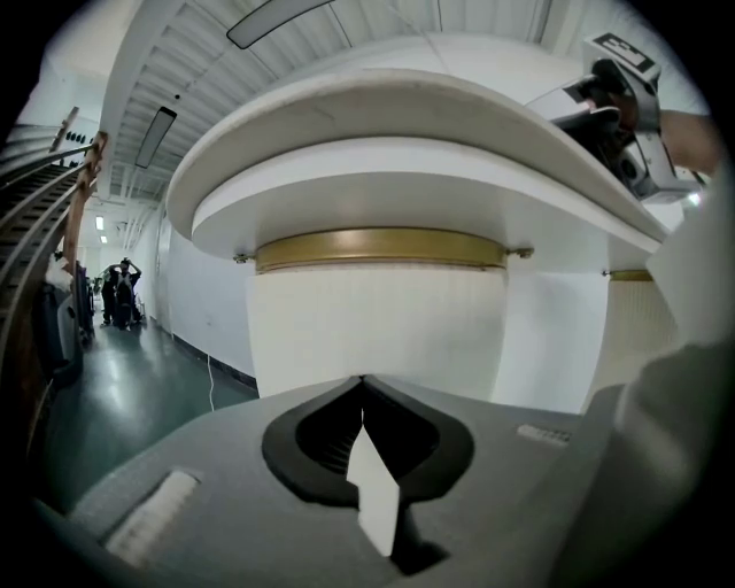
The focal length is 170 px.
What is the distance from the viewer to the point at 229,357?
1.016 meters

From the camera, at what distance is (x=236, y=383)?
0.955 metres

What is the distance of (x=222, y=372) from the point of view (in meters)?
1.020

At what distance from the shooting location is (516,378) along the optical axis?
49.2cm

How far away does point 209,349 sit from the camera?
1116mm

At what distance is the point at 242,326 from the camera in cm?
94.3

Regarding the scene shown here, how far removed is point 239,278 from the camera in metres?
0.941

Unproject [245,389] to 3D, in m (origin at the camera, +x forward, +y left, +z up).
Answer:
(0.914, 0.773, -0.649)

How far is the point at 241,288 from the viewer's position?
3.072ft

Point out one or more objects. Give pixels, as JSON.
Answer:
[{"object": "gold band", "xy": [378, 248]}]

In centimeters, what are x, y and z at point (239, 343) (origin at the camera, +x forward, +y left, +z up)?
(96.3, 80.7, -34.6)
